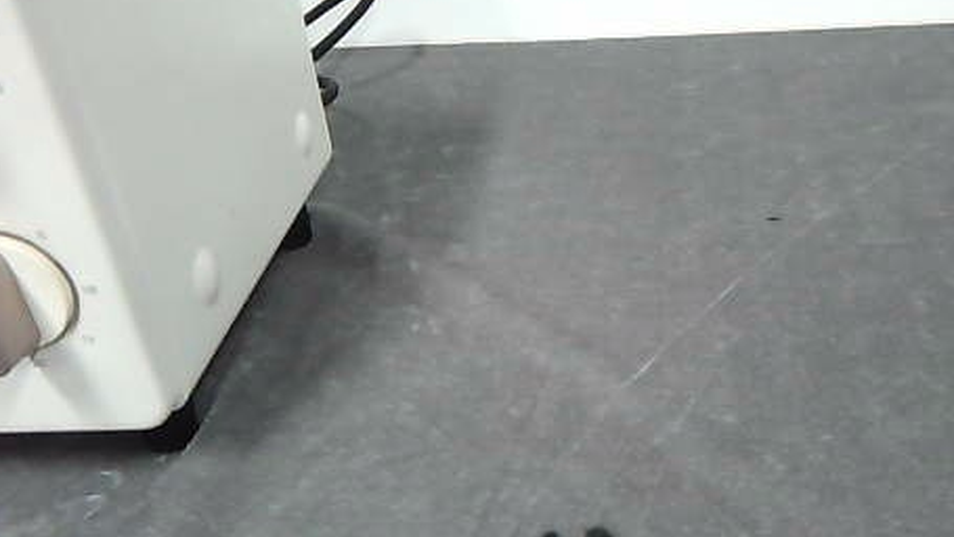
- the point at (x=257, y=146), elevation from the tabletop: 7.0 cm.
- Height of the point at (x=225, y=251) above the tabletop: 5.2 cm.
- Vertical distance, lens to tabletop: 20.9 cm.
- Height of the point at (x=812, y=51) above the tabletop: 0.0 cm.
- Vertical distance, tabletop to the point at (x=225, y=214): 6.3 cm.
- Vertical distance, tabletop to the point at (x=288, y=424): 0.0 cm.
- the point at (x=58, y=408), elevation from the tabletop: 3.7 cm.
